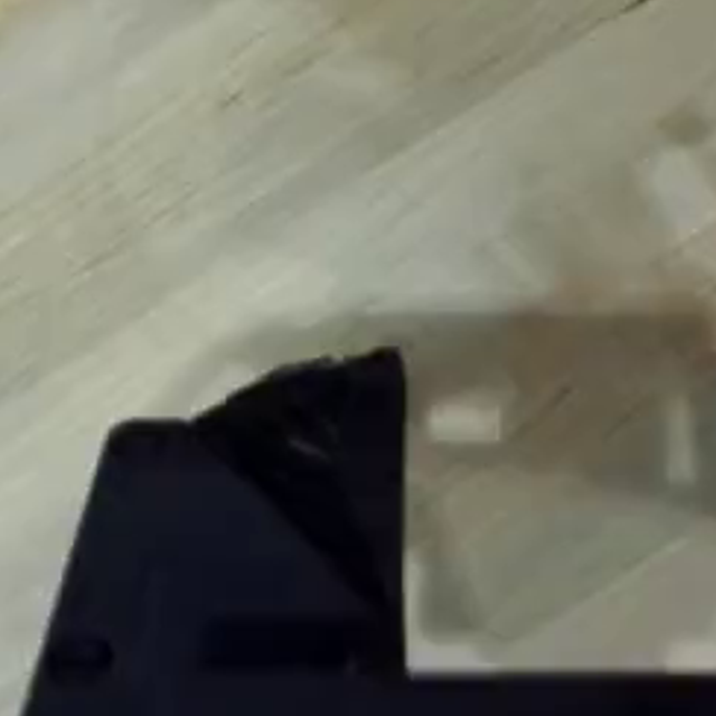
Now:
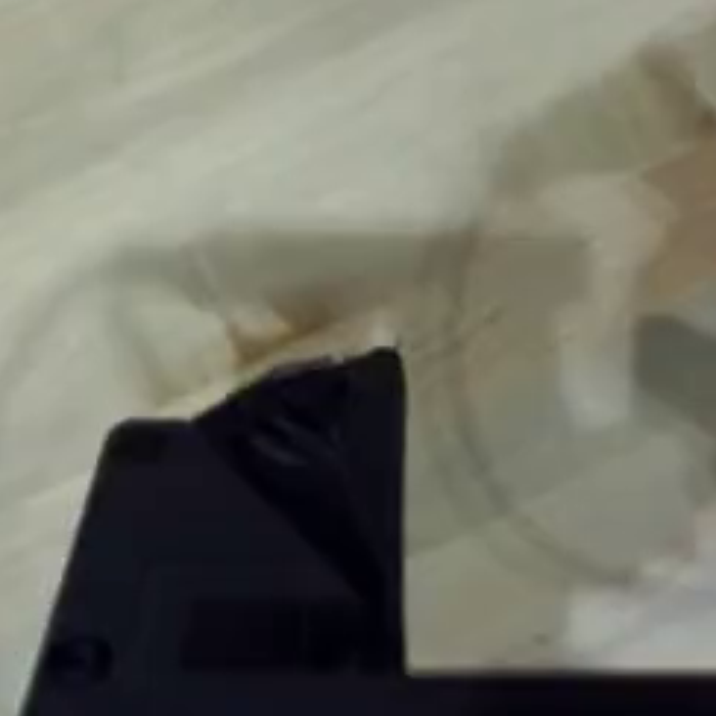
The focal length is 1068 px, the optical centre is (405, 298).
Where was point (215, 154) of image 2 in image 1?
[276, 273]
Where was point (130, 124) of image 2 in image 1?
[196, 256]
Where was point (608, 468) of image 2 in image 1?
[692, 532]
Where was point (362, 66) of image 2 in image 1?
[404, 172]
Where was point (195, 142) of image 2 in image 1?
[256, 264]
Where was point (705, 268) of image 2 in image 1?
out of view
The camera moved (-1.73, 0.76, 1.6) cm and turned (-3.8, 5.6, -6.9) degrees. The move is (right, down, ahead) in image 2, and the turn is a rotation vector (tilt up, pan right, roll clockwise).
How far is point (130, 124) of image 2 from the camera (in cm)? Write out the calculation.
In image 1: (196, 256)
Lens distortion: small
Without the rotation = (196, 256) rotated by (3.8, -5.6, 6.9) degrees = (95, 151)
Parallax in x = 95 - 130 = -35 px
Pixels from centre = 95 - 405 = -310 px
Depth = (focal length * move right - pixels from centre * move ahead) / parallax = (1068 * (-1.73) - (-310) * 1.6) / (-35) = (-1847.64 - (-496)) / (-35) = -1351.64 / (-35) = 38.6 cm
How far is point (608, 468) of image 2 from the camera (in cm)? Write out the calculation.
In image 1: (692, 532)
Lens distortion: small
Without the rotation = (692, 532) rotated by (3.8, -5.6, 6.9) degrees = (555, 480)
Parallax in x = 555 - 608 = -53 px
Pixels from centre = 555 - 405 = 150 px
Depth = (focal length * move right - pixels from centre * move ahead) / parallax = (1068 * (-1.73) - 150 * 1.6) / (-53) = (-1847.64 - 240) / (-53) = -2087.64 / (-53) = 39.4 cm
